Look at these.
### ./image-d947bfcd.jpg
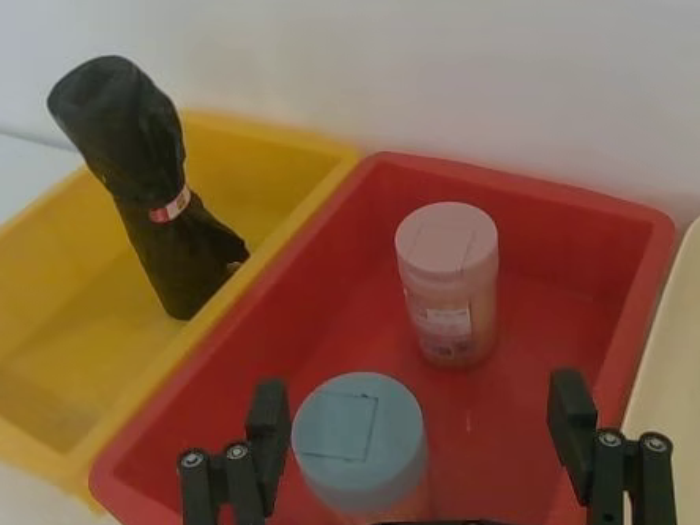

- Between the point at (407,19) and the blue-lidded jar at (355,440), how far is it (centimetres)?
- 23.3 centimeters
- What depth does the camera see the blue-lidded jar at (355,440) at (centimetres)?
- 22.6 centimeters
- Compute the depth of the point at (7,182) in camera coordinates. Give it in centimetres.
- 57.4 centimeters
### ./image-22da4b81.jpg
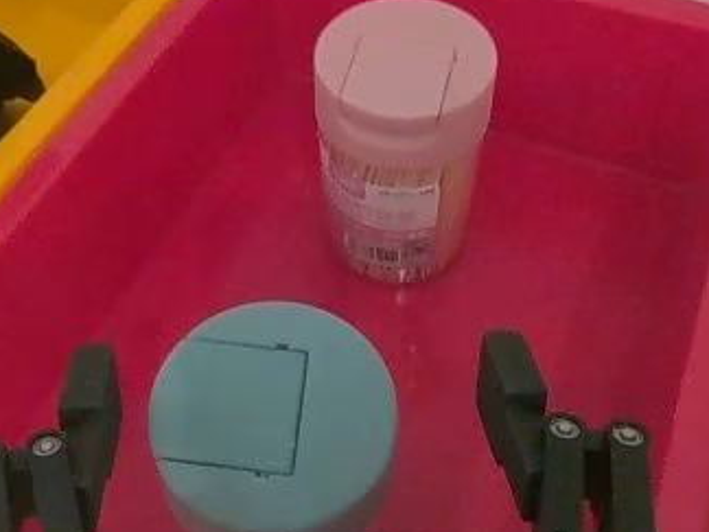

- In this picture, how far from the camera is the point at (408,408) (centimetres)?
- 26.3 centimeters
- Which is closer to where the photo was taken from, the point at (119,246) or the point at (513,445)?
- the point at (513,445)
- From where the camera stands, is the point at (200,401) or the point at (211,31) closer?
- the point at (200,401)
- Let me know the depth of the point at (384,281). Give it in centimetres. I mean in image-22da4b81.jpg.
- 28.4 centimeters
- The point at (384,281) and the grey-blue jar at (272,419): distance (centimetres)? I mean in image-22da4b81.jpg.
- 12.0 centimeters
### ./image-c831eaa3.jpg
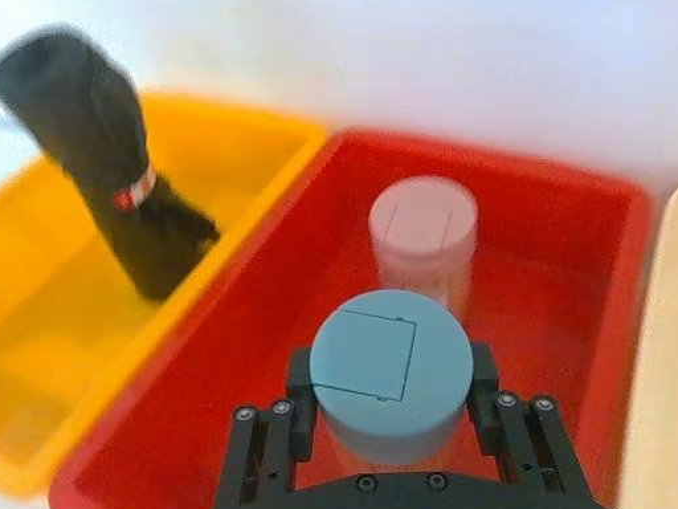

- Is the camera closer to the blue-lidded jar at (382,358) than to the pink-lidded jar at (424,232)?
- yes
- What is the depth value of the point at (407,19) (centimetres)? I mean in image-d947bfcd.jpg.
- 34.2 centimeters
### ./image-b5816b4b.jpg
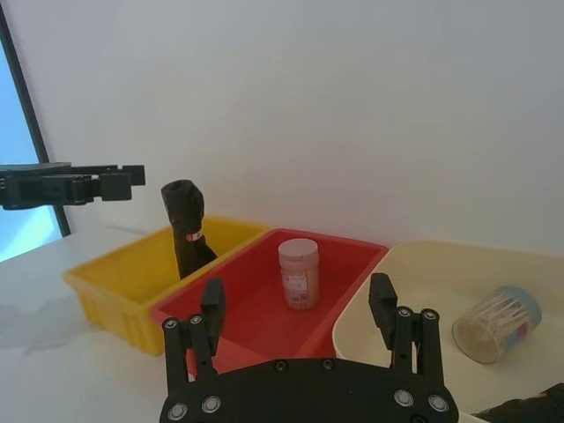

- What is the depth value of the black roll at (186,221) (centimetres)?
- 46.8 centimeters
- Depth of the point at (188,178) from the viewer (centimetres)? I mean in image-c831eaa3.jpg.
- 41.0 centimeters
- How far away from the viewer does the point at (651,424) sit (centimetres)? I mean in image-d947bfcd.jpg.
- 29.1 centimeters
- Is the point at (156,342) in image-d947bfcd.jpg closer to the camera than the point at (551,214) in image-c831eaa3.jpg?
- no
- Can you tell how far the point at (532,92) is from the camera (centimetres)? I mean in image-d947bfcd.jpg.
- 33.3 centimeters
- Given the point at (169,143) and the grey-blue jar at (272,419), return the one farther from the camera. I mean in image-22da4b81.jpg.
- the point at (169,143)
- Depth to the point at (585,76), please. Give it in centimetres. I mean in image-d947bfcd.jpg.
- 30.9 centimeters
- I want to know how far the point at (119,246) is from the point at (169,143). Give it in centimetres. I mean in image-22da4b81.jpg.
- 3.7 centimeters
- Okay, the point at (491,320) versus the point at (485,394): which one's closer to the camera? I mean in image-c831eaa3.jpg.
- the point at (485,394)
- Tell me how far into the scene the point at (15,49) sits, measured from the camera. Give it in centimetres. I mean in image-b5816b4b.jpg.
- 75.0 centimeters
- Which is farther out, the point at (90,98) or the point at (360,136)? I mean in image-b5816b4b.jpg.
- the point at (90,98)
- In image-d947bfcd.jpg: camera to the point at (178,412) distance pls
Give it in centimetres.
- 28.0 centimeters
